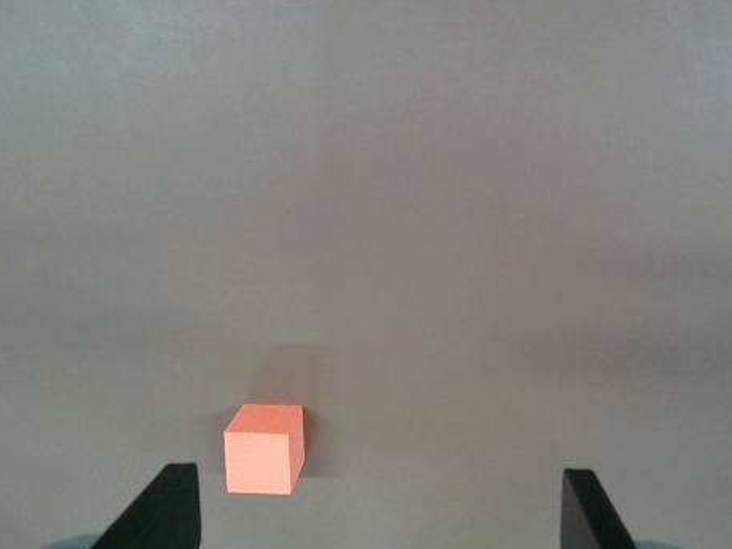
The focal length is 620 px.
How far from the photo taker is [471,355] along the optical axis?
0.60 metres

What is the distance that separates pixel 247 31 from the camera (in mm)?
542

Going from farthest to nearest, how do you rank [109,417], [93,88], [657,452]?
[109,417]
[657,452]
[93,88]

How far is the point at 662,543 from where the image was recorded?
635mm

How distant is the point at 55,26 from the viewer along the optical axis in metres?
0.56

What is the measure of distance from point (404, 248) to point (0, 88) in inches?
15.38

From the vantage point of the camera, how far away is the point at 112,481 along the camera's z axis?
68.2cm

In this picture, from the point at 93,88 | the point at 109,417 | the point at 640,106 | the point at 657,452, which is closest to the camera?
the point at 640,106

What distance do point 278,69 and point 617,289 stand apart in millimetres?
372

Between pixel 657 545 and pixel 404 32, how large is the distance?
0.58m

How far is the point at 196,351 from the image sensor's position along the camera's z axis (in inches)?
24.85

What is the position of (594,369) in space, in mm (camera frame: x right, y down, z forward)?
(224, 93, 591)

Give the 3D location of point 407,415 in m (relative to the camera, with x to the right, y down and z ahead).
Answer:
(0.043, 0.142, 0.625)

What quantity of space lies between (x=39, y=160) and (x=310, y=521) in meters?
0.45

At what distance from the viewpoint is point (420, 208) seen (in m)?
0.57

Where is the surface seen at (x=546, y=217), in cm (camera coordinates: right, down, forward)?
(16.7, -5.2, 55.6)

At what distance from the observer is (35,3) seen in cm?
55.6

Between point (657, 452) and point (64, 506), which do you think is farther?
point (64, 506)

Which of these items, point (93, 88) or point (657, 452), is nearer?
point (93, 88)

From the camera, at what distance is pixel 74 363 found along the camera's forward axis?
2.127 ft

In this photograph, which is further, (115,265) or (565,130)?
(115,265)

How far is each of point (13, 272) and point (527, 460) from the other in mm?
540

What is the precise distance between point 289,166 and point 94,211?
191 mm
